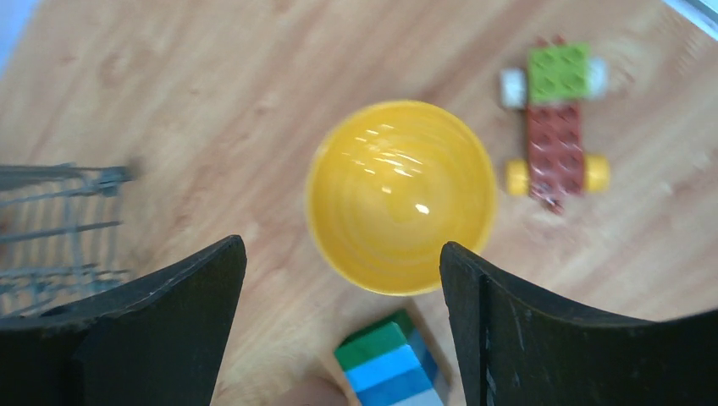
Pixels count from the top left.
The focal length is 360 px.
Q: How much distance lies between the spot at pixel <145, 52> and the spot at pixel <19, 267>, point to point?
A: 26.9 inches
B: 13.5 inches
A: B
Q: How far from the camera would you say the spot at pixel <145, 52> is?
A: 8.1 inches
B: 56.2 inches
C: 29.5 inches
D: 15.5 inches
A: D
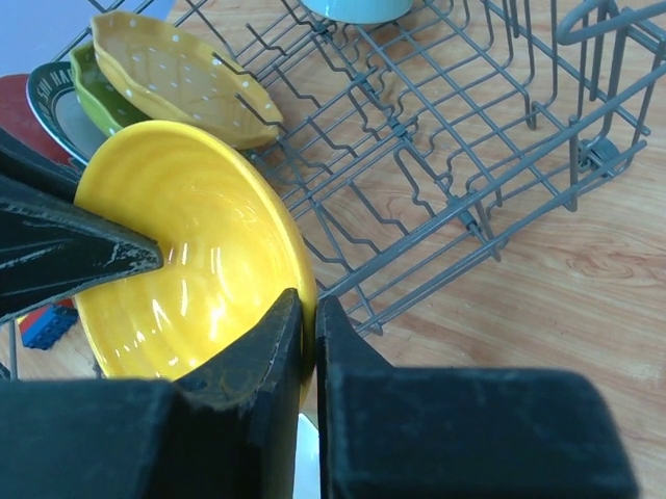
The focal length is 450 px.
Q: How much distance lies between the spot at pixel <483, 251> and the spot at pixel <142, 212>, point to point?
A: 10.3 inches
B: 3.7 inches
C: 5.2 inches
D: 7.3 inches
A: A
Q: How far from the camera would you say the spot at pixel <158, 448> is?
A: 1.4 inches
B: 0.6 inches
C: 0.3 inches
A: A
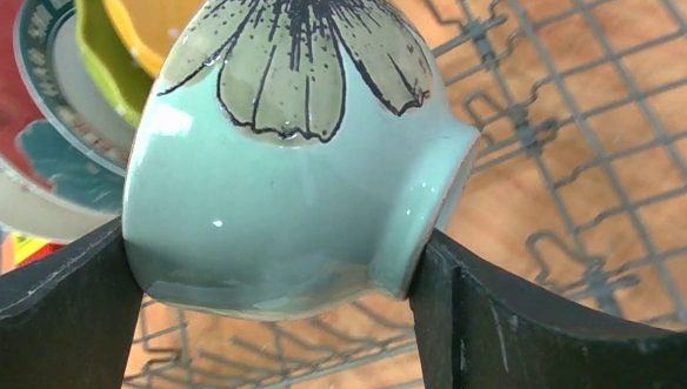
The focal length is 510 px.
Q: How much distance lies between the spot at pixel <571, 105> and the spot at pixel <267, 35>, point to point?
A: 11.7 inches
B: 8.1 inches
A: A
Q: How far from the camera would you say the spot at pixel <659, 281> is?
A: 57.1 inches
B: 12.8 inches
C: 27.0 inches
A: B
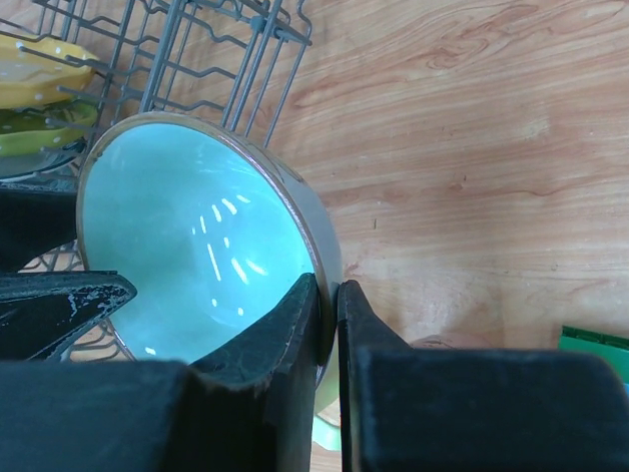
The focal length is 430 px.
Q: How much distance lies between the spot at pixel <481, 108> and the spot at pixel <538, 30>, point to point?
A: 2.5 inches
B: 1.6 inches
A: A
Q: How far from the camera would you say the spot at pixel <481, 108> is?
A: 45.2 inches
B: 11.9 inches
C: 87.9 inches
D: 23.2 inches
A: B
